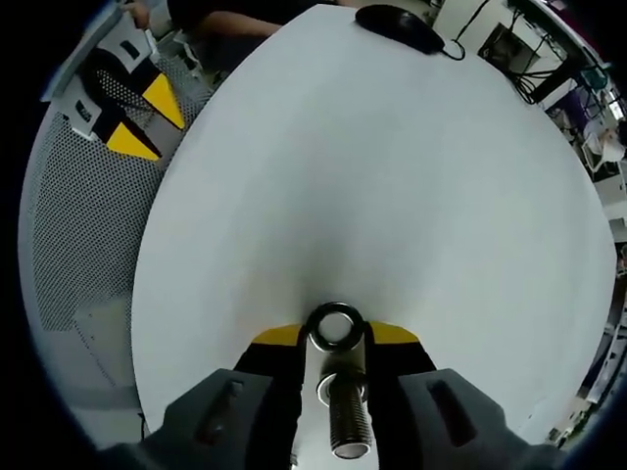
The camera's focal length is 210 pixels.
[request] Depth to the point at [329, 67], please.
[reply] around 14.4 cm
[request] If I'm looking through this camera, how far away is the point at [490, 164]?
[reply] around 13.3 cm
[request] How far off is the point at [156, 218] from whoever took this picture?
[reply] around 13.2 cm
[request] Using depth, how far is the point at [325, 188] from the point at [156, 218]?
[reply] around 14.6 cm
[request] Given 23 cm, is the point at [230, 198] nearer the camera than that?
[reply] yes
